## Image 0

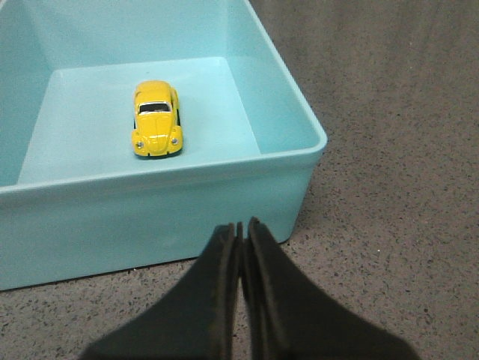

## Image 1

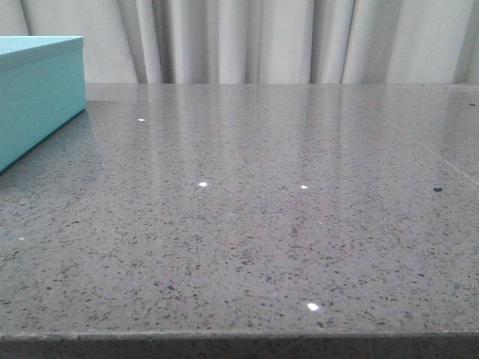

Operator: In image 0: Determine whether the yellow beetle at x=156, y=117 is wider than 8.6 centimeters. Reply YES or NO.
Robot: NO
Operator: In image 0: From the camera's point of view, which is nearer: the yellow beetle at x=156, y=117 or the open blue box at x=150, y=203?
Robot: the open blue box
